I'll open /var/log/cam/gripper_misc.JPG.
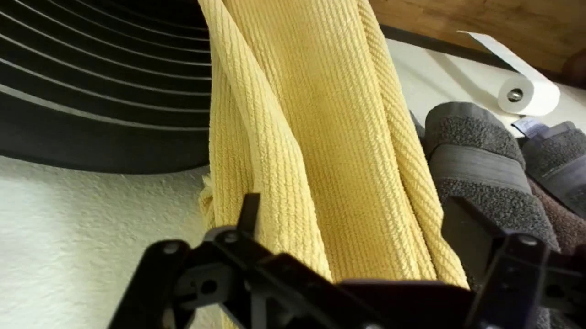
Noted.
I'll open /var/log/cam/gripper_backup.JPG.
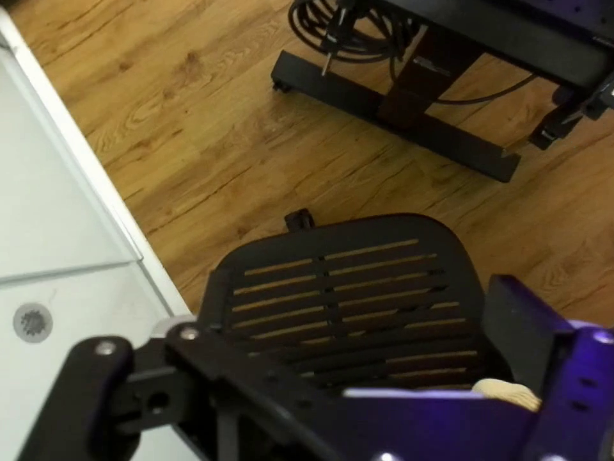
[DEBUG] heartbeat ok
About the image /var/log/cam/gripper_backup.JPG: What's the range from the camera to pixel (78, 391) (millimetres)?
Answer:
Approximately 90 millimeters.
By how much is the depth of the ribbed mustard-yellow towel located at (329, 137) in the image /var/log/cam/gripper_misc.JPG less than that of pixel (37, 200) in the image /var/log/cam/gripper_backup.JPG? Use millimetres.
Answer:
818 millimeters.
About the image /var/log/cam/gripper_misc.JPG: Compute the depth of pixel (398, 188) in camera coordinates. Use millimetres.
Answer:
Approximately 283 millimeters.
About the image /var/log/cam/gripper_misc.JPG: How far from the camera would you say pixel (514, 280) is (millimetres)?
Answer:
Approximately 89 millimeters.
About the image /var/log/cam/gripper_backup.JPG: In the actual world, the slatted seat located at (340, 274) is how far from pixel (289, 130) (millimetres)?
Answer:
Approximately 540 millimeters.
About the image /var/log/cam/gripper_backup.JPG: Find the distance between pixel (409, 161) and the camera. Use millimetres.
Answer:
Approximately 1176 millimeters.
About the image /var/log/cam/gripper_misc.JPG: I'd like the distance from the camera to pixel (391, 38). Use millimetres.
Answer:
Approximately 1180 millimeters.
